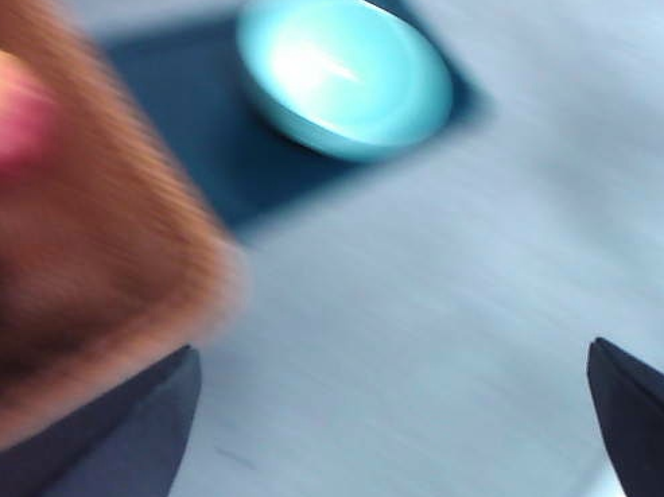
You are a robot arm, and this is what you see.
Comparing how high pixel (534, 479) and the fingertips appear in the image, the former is lower.
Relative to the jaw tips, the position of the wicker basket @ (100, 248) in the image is higher.
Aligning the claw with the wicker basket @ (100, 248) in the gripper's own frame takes 156 millimeters left and 59 millimeters down.
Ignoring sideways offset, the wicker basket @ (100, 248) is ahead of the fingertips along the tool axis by 189 millimeters.
